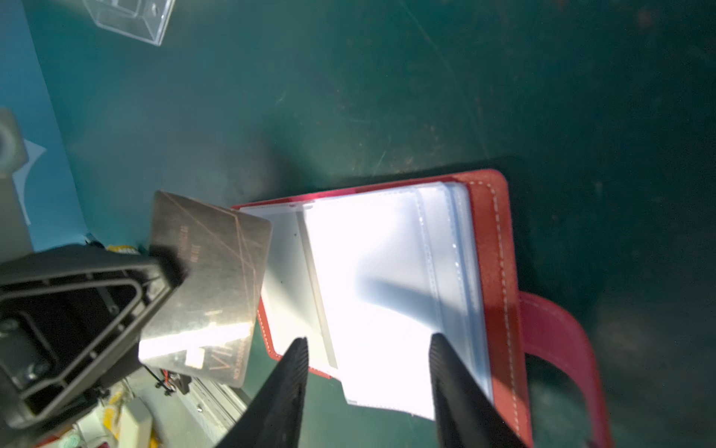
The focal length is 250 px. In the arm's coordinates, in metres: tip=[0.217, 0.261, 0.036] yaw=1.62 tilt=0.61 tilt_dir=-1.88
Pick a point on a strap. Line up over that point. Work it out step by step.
Strap: pixel (553, 333)
Spot straight below the gripper: (391, 331)
Error right in the image: about 0.053 m
Error up in the image: about 0.018 m
Image right, in the arm's axes = (cos(yaw), sin(yaw)) = (cos(1.62), sin(1.62)) = (-0.049, 0.999)
Image up, in the arm's axes = (-sin(yaw), cos(yaw)) = (-0.999, -0.049)
Move = error right * image right + error up * image up = 0.053 * (-0.049, 0.999) + 0.018 * (-0.999, -0.049) = (-0.021, 0.052) m
New position = tip + move = (0.217, 0.261) + (-0.021, 0.052) = (0.196, 0.313) m
Length of the move = sqrt((-0.021)^2 + 0.052^2) = 0.056 m
Lined up to begin with (within 0.02 m)? 0.056 >= 0.02, so no
